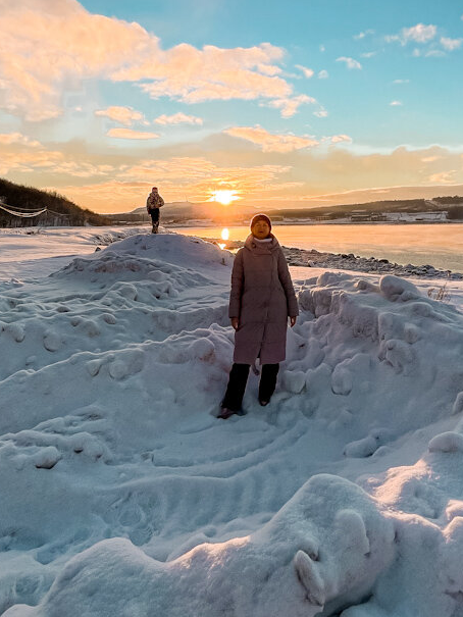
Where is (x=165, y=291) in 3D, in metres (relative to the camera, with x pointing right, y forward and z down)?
(-1.01, 7.48, -0.32)

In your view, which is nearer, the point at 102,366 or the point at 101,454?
the point at 101,454

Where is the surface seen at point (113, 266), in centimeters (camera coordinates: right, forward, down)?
(-206, 845, -80)

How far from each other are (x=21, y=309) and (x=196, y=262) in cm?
400

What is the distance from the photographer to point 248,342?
182 inches

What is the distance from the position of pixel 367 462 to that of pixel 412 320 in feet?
4.98

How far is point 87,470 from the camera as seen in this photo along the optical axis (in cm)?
373

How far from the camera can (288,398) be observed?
4609 millimetres

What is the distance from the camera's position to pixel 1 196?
34596 mm

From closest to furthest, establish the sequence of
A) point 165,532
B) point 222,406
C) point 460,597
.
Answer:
point 460,597 < point 165,532 < point 222,406

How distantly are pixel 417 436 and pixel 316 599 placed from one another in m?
1.84

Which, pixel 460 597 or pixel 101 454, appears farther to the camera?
pixel 101 454

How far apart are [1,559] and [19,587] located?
39 cm

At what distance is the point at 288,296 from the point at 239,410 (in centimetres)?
119

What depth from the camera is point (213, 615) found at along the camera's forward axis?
1857 millimetres

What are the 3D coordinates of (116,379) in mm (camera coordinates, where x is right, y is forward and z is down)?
(-1091, 4853, 650)

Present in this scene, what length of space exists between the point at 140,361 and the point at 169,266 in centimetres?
381

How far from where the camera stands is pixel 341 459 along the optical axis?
3588 mm

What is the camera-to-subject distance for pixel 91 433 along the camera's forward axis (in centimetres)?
414

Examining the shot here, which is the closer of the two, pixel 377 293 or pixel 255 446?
pixel 255 446

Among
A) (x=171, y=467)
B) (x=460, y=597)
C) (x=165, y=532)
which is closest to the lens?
(x=460, y=597)

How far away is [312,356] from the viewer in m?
5.01

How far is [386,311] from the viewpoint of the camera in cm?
452
